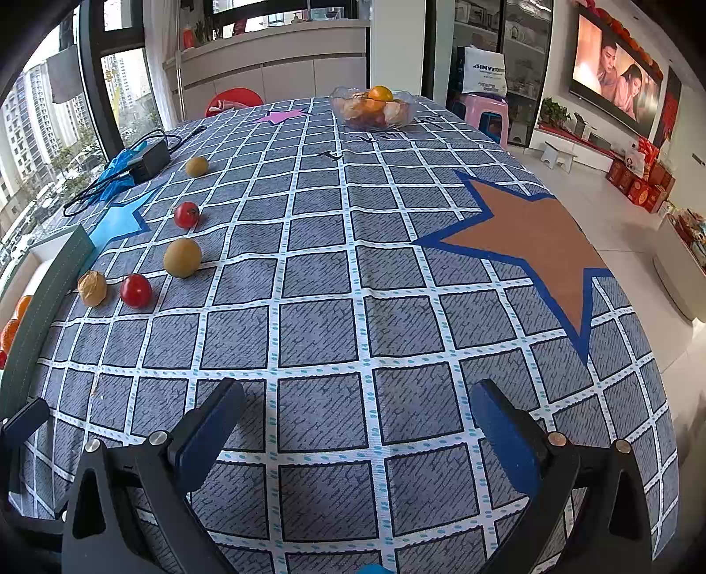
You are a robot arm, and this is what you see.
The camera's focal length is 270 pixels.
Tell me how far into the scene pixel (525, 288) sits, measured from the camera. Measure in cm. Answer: 14.5
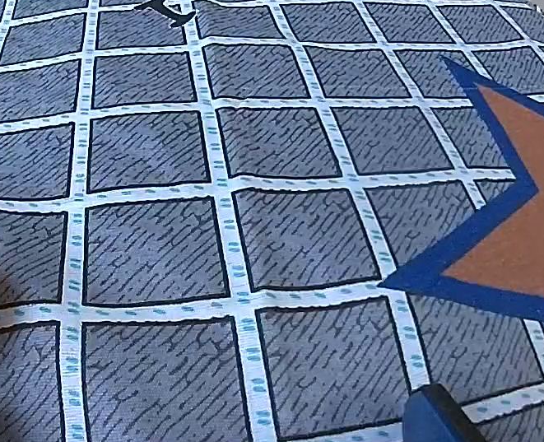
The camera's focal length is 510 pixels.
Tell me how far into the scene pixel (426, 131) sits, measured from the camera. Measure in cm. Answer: 18.0
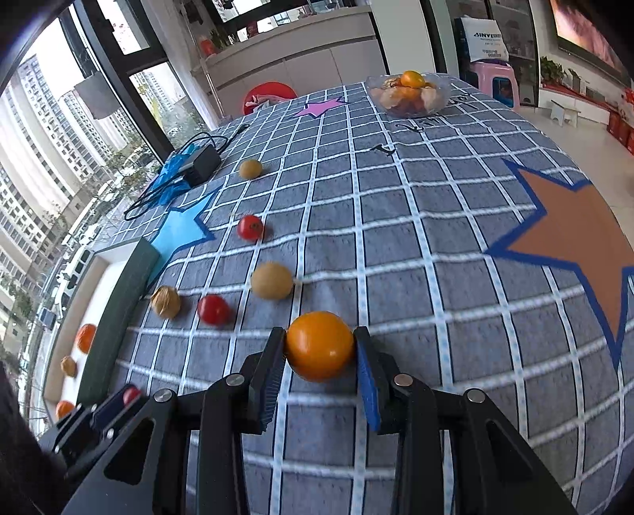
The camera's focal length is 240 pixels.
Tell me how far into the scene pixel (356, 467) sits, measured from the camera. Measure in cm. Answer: 8.9
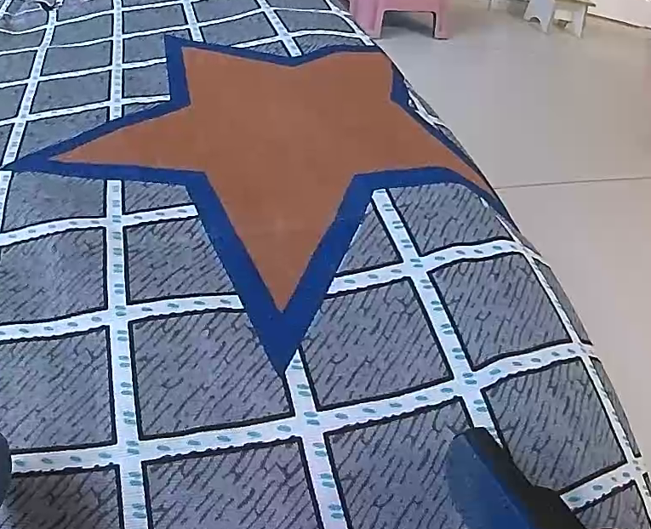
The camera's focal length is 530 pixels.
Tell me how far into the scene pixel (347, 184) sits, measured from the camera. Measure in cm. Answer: 17.6
